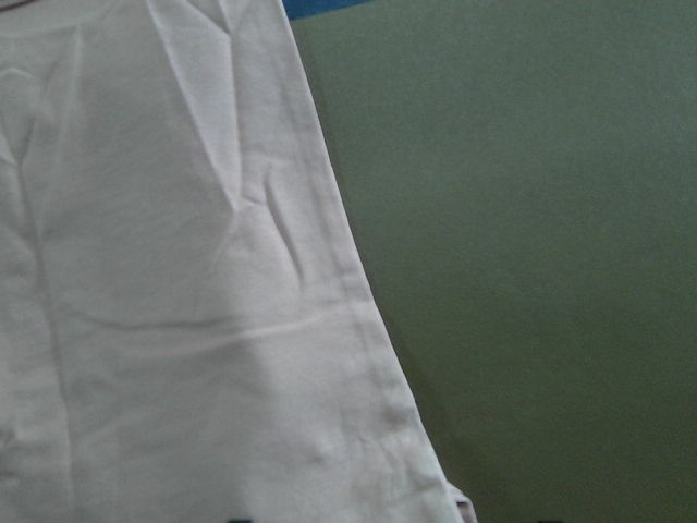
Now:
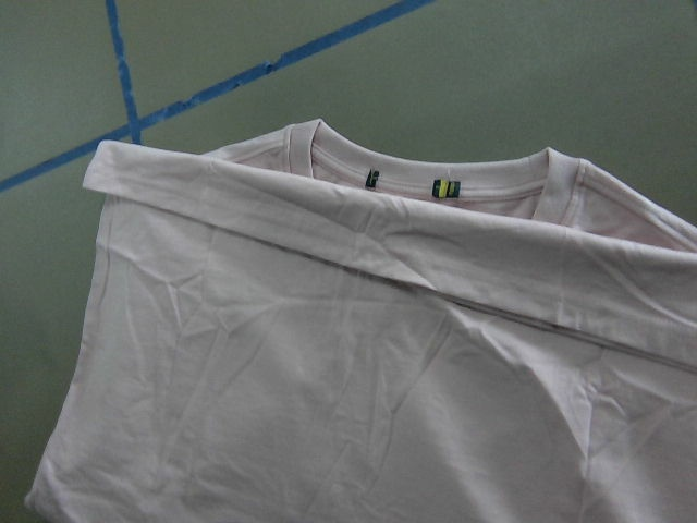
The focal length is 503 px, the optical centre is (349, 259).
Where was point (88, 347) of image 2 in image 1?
out of view
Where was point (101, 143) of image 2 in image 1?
out of view
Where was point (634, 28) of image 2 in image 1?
out of view
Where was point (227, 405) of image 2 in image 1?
out of view
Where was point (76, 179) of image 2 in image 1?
out of view
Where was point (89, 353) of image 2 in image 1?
out of view
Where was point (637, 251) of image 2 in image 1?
out of view
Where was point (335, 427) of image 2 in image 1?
out of view
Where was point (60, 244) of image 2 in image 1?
out of view
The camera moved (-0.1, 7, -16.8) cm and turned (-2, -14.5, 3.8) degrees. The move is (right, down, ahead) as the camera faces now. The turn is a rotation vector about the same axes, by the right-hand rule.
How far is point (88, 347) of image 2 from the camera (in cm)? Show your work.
Same point in image 1: out of view, so can't triangulate
Depth ≈ 40.4 cm
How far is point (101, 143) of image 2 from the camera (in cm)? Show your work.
Same point in image 1: out of view, so can't triangulate
Depth ≈ 41.3 cm
